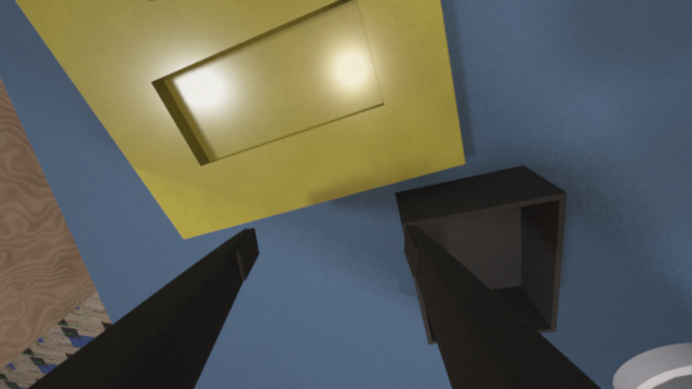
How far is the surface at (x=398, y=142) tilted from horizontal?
0°
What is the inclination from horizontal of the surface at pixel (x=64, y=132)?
0°
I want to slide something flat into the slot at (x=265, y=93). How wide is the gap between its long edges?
52 millimetres
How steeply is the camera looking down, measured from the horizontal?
64°
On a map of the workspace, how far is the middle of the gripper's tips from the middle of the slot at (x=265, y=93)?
80 millimetres
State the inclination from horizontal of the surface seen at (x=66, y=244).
90°
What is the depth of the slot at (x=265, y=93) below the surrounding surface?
11 millimetres
